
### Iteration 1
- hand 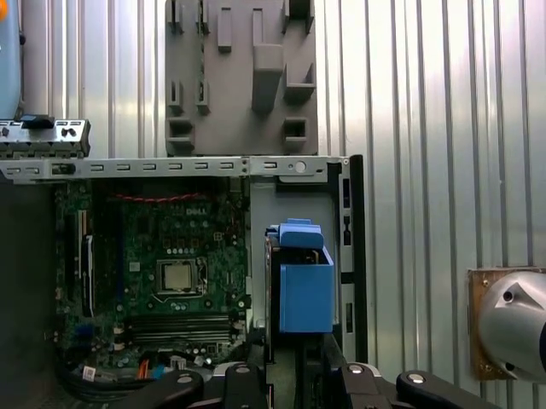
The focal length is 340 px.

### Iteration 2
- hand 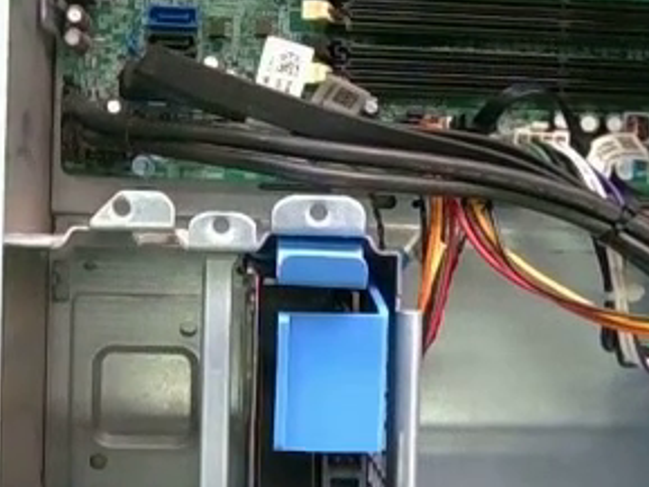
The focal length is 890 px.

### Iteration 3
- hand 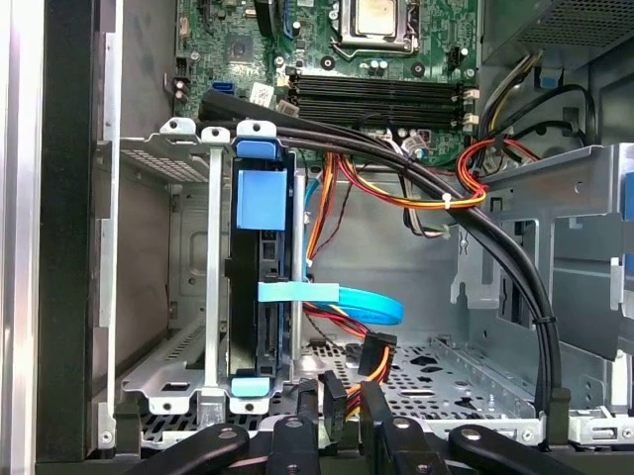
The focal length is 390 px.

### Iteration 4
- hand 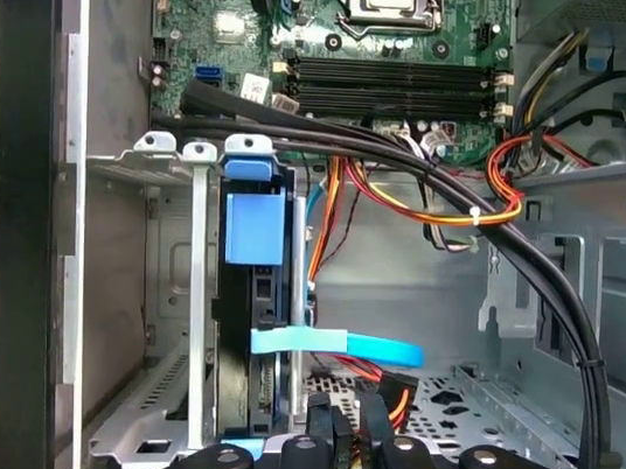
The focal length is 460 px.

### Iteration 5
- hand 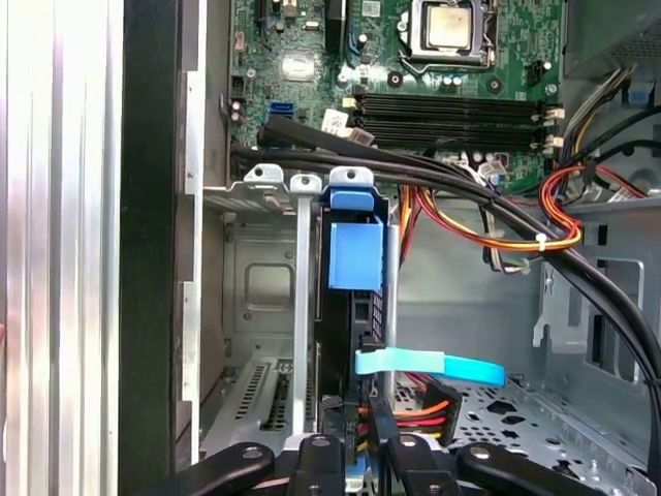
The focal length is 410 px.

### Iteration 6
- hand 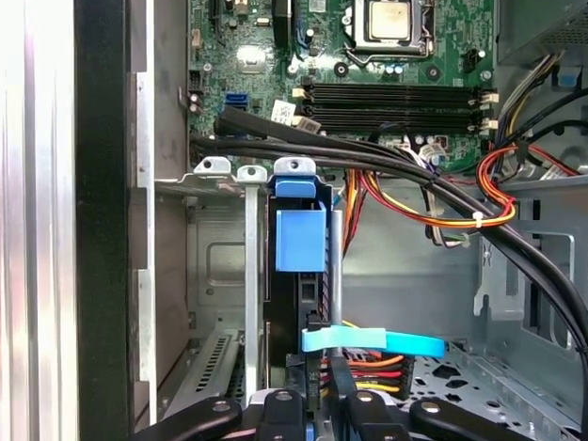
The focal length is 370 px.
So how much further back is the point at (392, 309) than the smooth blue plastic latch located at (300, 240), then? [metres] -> It's 0.163m deeper.
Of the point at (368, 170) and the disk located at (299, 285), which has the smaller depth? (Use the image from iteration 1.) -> It's the disk located at (299, 285).
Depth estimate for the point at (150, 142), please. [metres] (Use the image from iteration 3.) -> Around 0.177m.
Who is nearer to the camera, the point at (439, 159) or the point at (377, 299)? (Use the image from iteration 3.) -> The point at (377, 299) is closest.
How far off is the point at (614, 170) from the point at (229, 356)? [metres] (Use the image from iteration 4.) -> Approximately 0.188m.
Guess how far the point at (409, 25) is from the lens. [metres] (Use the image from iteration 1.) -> It's 0.487m away.
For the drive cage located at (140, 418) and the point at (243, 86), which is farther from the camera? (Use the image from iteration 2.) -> That's the drive cage located at (140, 418).
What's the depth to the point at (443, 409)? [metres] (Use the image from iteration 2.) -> Roughly 0.328m.
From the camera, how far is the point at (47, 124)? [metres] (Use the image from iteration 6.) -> The depth is 0.303m.
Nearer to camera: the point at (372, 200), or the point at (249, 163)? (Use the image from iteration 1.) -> Should be the point at (249, 163).
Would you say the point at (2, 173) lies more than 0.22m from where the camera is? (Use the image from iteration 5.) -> yes
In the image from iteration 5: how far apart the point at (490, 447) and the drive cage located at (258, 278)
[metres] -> About 0.232m apart.
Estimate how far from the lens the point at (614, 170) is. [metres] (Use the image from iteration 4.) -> Maybe 0.206m.
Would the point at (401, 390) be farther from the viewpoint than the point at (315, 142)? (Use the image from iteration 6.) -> no
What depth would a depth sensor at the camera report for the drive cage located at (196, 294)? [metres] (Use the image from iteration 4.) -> 0.175m from the camera.
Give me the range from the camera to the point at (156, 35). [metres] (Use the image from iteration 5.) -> The point at (156, 35) sits about 0.140m away.
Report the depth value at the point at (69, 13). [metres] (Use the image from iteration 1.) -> Estimated at 0.455m.
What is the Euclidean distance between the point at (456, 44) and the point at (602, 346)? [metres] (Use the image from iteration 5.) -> Straight line: 0.257m.
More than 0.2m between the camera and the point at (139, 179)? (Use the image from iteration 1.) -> yes
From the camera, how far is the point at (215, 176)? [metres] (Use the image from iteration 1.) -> It's about 0.294m away.
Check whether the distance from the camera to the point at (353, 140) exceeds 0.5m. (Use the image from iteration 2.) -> no
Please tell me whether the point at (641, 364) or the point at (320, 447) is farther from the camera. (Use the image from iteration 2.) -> It would be the point at (641, 364).
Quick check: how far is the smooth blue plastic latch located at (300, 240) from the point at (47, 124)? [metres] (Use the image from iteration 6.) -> Around 0.267m.
